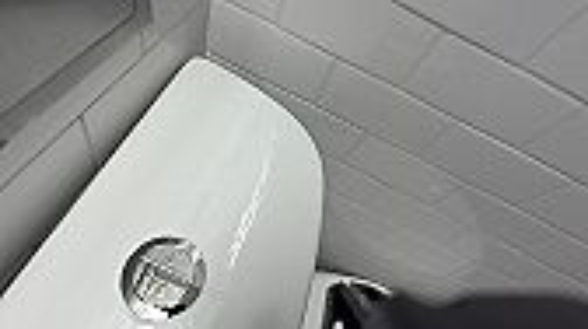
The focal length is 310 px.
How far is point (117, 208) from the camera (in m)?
0.261
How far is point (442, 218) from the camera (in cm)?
49.8
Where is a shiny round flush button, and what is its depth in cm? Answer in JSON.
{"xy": [162, 271], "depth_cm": 24.4}
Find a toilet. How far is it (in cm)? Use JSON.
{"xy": [180, 250], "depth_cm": 25.6}
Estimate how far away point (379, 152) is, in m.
0.444
